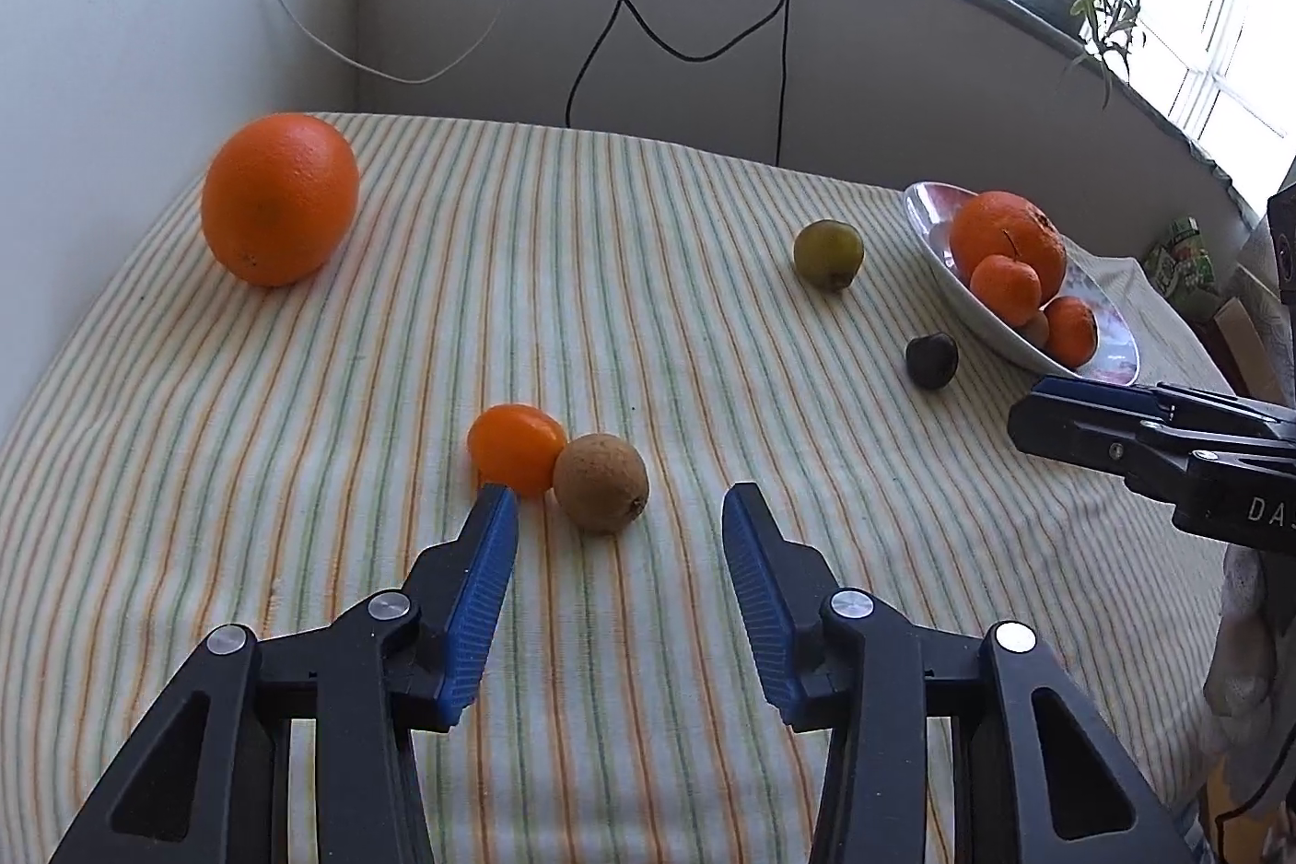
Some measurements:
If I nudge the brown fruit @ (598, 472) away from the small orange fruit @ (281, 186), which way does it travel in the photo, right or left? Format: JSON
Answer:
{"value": "right"}
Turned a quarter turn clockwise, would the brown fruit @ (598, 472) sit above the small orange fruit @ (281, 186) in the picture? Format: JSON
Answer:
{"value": "no"}
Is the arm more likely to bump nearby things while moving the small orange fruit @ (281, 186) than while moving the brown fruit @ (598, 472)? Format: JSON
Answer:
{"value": "yes"}
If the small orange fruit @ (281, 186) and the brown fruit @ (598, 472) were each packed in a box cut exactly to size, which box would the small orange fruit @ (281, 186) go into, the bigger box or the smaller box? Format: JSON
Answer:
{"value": "the bigger box"}
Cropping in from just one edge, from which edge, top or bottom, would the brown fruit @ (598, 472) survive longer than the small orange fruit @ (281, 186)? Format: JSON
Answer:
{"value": "top"}
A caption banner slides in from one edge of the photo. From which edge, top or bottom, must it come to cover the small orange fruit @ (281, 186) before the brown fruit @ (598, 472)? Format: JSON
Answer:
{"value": "top"}
